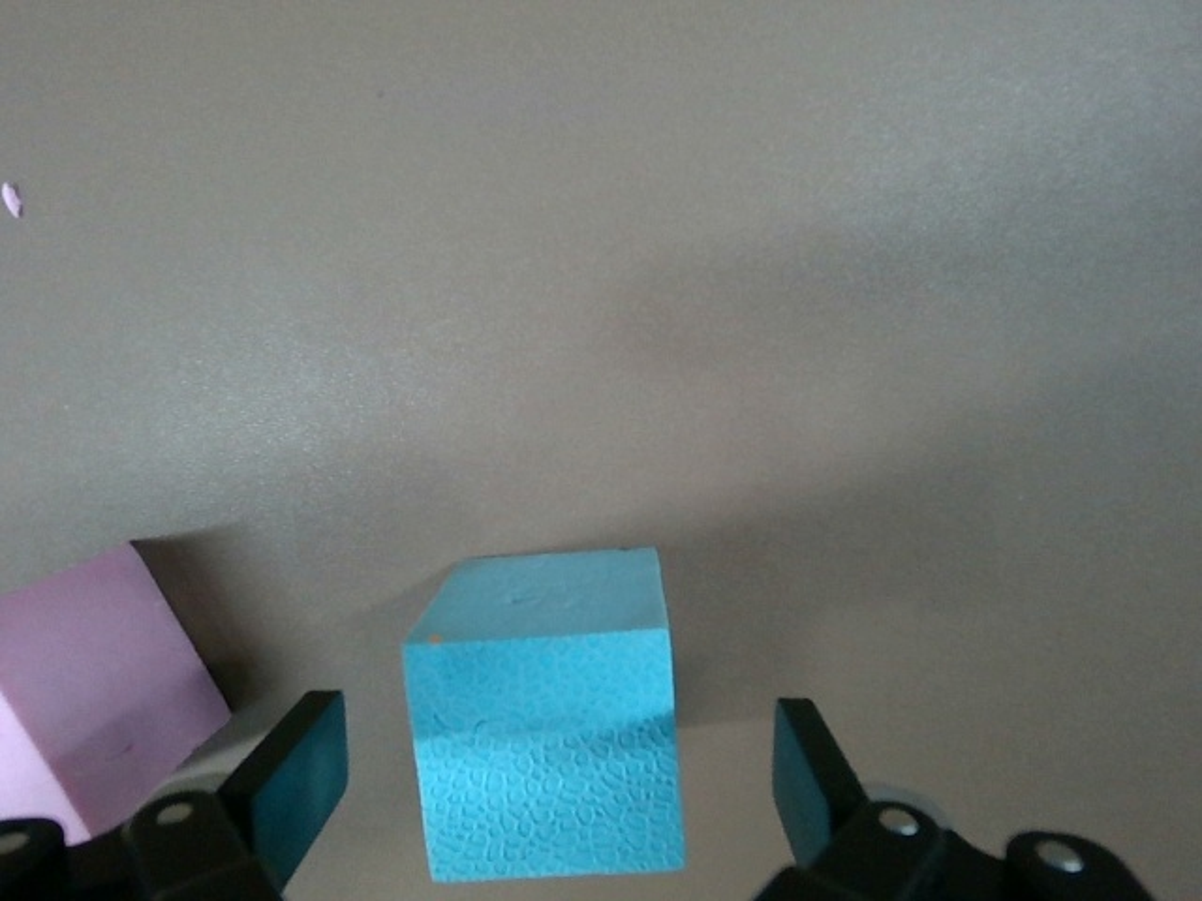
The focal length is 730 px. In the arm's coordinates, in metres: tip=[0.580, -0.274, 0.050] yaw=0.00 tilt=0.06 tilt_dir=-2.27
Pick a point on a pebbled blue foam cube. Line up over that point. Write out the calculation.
Pebbled blue foam cube: pixel (536, 656)
Where the gripper would land: (561, 733)
Offset right in the image ≈ -0.004 m
Offset up in the image ≈ 0.020 m
Image right, in the arm's axes = (cos(yaw), sin(yaw)) = (cos(0.00), sin(0.00)) = (1.000, 0.000)
Image up, in the arm's axes = (-sin(yaw), cos(yaw)) = (0.000, 1.000)
Move = offset right * image right + offset up * image up = -0.004 * (1.000, 0.000) + 0.020 * (0.000, 1.000) = (-0.004, 0.020) m
New position = tip + move = (0.580, -0.274) + (-0.004, 0.020) = (0.576, -0.254) m
Distance to move = sqrt((-0.004)^2 + 0.020^2) = 0.02040 m
Lined up before the move (within 0.02 m)? 0.02040 >= 0.02, so no
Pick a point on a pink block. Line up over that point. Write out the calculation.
Pink block: pixel (109, 699)
Where the gripper would land: (561, 733)
Offset right in the image ≈ -0.123 m
Offset up in the image ≈ -0.004 m
Image right, in the arm's axes = (cos(yaw), sin(yaw)) = (cos(0.00), sin(0.00)) = (1.000, 0.000)
Image up, in the arm's axes = (-sin(yaw), cos(yaw)) = (0.000, 1.000)
Move = offset right * image right + offset up * image up = -0.123 * (1.000, 0.000) + (-0.004) * (0.000, 1.000) = (-0.123, -0.004) m
New position = tip + move = (0.580, -0.274) + (-0.123, -0.004) = (0.457, -0.278) m
Distance to move = sqrt((-0.123)^2 + (-0.004)^2) = 0.123 m
Lined up before the move (within 0.02 m)? 0.123 >= 0.02, so no
